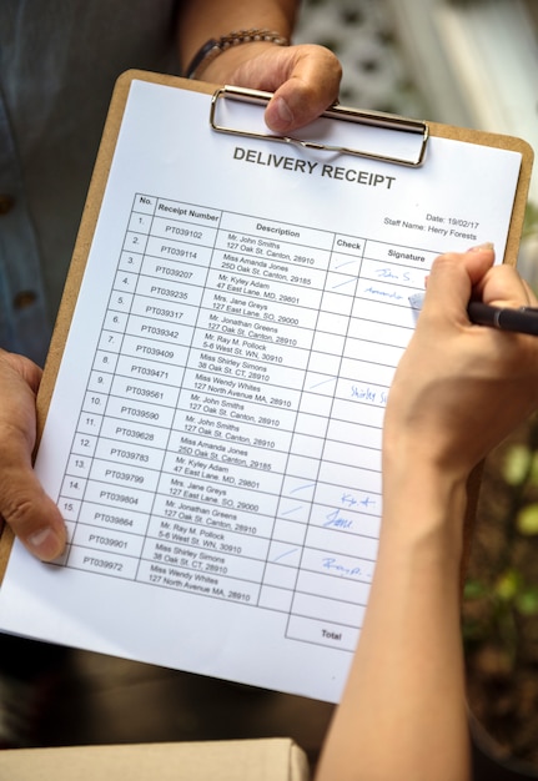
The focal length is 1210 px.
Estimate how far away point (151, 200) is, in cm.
63.5
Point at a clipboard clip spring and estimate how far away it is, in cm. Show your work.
Location: (330, 112)
Opposite edges: (212, 107), (427, 142)
Size in pixels = √((427 − 212)² + (142 − 107)²) = 218 px
Physical size ≈ 11.3 cm
Distance from the camera = focal length × physical size ÷ size in pixels = 1210 × 11.3 ÷ 218 = 62.7 cm
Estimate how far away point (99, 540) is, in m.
0.606
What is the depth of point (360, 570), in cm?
59.7
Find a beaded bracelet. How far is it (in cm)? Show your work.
Location: (229, 44)
Opposite edges: (185, 71), (277, 33)
Size in pixels = √((277 − 185)² + (71 − 33)²) = 100 px
Physical size ≈ 5.9 cm
Distance from the camera = focal length × physical size ÷ size in pixels = 1210 × 5.9 ÷ 100 = 71.4 cm
